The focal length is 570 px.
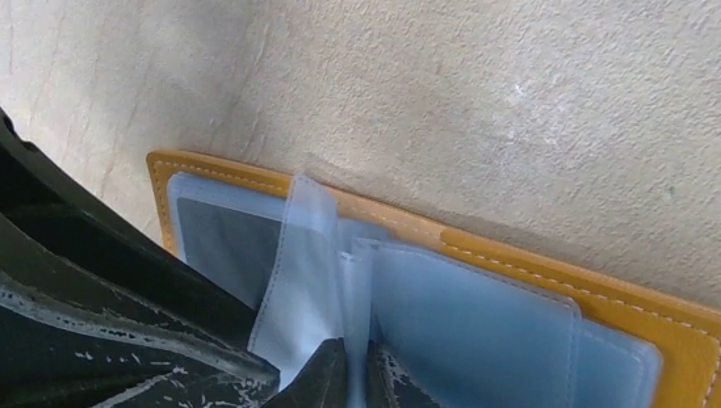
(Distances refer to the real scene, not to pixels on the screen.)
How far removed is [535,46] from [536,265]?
0.134 feet

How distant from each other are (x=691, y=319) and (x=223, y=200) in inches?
4.57

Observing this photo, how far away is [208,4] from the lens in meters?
0.148

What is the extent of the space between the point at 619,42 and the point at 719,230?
0.114 feet

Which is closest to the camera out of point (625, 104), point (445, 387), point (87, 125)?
point (625, 104)

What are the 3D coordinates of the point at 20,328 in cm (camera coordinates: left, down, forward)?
(6.0, 2.2, 9.9)

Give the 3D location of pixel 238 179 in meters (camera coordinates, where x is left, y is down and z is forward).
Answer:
(0.034, -0.007, 0.159)

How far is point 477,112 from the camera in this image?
0.369 feet

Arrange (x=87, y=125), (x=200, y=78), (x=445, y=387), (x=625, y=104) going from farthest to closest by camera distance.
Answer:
1. (x=87, y=125)
2. (x=200, y=78)
3. (x=445, y=387)
4. (x=625, y=104)

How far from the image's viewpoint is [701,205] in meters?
0.093

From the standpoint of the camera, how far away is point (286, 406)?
9.1 cm

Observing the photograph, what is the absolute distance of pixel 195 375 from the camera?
0.126 meters

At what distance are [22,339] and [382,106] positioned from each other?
8.3 cm

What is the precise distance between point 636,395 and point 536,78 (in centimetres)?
6.1

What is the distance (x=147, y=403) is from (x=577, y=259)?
0.095 m

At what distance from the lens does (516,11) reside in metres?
0.102

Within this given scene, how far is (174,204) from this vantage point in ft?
0.565

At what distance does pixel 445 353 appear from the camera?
124 millimetres

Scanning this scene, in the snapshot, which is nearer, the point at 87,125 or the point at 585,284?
the point at 585,284

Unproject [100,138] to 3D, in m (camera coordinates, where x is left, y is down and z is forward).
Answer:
(0.091, -0.023, 0.202)

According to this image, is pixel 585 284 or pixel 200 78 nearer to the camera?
pixel 585 284

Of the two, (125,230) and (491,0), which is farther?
(125,230)

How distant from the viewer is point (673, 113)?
92 millimetres
